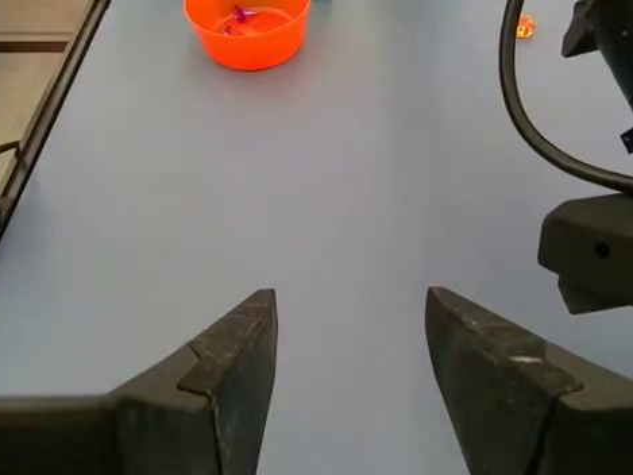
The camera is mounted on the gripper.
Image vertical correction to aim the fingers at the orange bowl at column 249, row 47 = up
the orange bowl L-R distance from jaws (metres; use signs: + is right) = -0.06
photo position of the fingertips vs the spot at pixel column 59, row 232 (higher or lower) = lower
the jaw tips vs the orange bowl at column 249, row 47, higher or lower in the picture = lower
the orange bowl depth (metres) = 0.39
